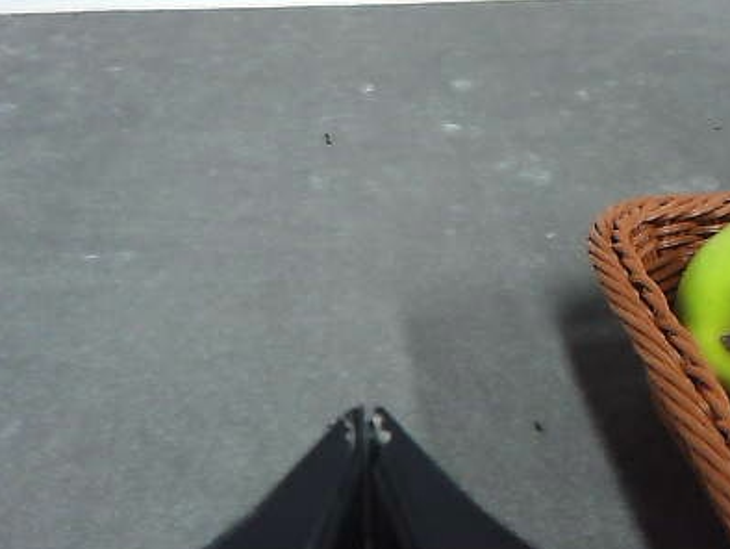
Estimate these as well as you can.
1. At what distance from the camera does the basket at (686, 375) appear?
A: 67 mm
B: 100 mm
C: 149 mm
D: 222 mm
D
2. At what distance from the camera does the spot at pixel (456, 316) appear?
A: 183 mm
B: 353 mm
B
3. At what distance from the camera does the spot at pixel (136, 58) appear?
A: 435 mm
B: 630 mm
C: 301 mm
D: 208 mm
B
4. At what distance from the camera does the spot at pixel (41, 520) appear?
A: 459 mm
B: 266 mm
C: 789 mm
B
5. At what distance from the camera does the spot at pixel (10, 69) appear?
A: 1292 mm
B: 137 mm
C: 611 mm
D: 289 mm
C
6. At what distance from the camera does the spot at pixel (699, 255) appear?
A: 264 mm
B: 175 mm
A
7. How far is the spot at pixel (37, 141) from me, looking through this camera?
A: 68 mm
B: 133 mm
C: 506 mm
D: 259 mm
C
